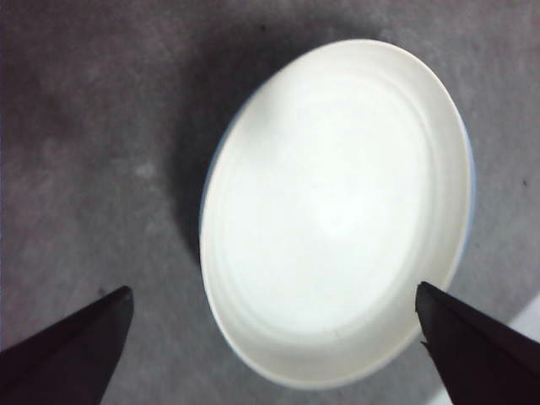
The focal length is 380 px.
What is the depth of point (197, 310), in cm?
22.7
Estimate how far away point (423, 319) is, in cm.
11.6
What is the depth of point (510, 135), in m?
0.322
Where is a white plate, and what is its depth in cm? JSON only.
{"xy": [338, 212], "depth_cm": 24.8}
